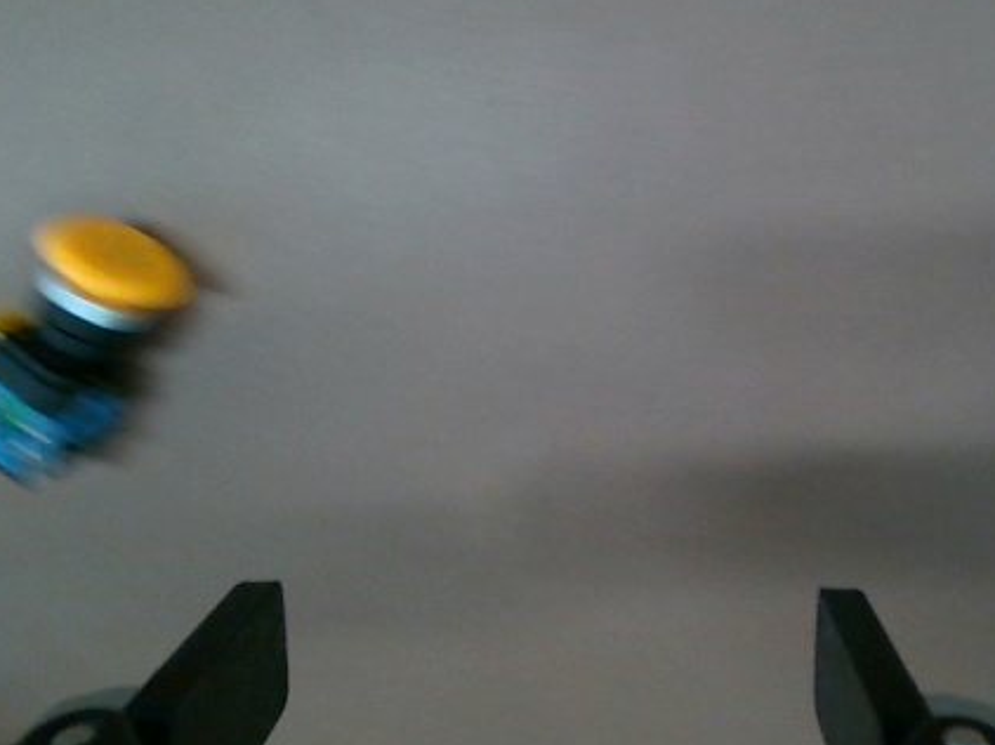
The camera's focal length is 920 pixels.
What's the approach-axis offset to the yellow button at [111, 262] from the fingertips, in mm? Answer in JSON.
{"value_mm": 107}

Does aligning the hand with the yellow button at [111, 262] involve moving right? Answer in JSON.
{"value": false}

